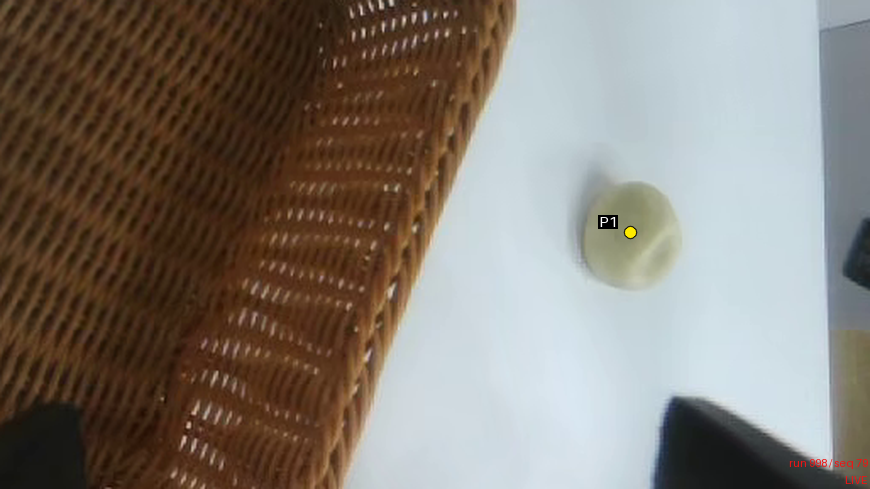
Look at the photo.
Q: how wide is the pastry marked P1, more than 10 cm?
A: no
